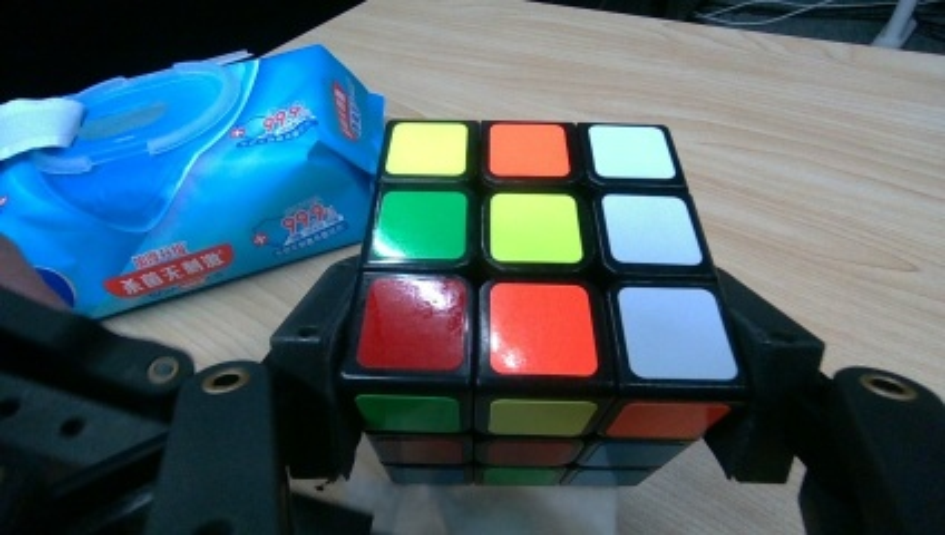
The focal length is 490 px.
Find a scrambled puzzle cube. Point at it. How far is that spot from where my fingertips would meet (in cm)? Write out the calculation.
Where the fingertips would meet: pixel (510, 295), depth ≈ 11.2 cm
Scrambled puzzle cube: pixel (536, 302), depth ≈ 7.5 cm
Ahead = object depth - fingertip depth = 7.5 - 11.2 = -3.7 cm
Right of the fingertips ≈ 0.1 cm
Down from the fingertips ≈ -0.1 cm
Distance = √(ahead² + right² + down²) = √((-3.7)² + 0.1² + (-0.1)²) = 3.7 cm
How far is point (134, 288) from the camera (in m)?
0.23
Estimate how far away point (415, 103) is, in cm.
35.1
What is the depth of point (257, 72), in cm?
25.4
